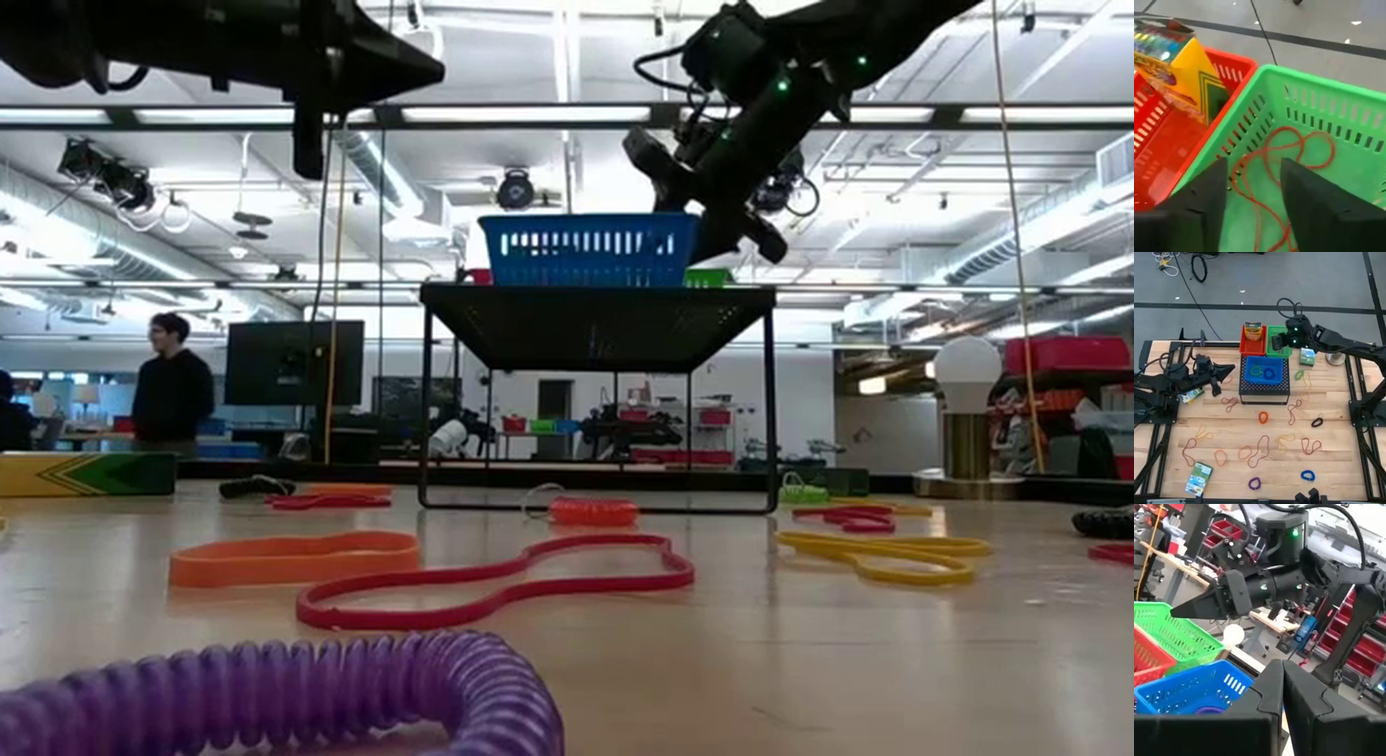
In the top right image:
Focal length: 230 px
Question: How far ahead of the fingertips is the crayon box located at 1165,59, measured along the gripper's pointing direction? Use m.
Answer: 0.049 meters.

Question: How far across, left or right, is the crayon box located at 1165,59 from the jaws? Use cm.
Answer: 5.4 centimeters to the left.

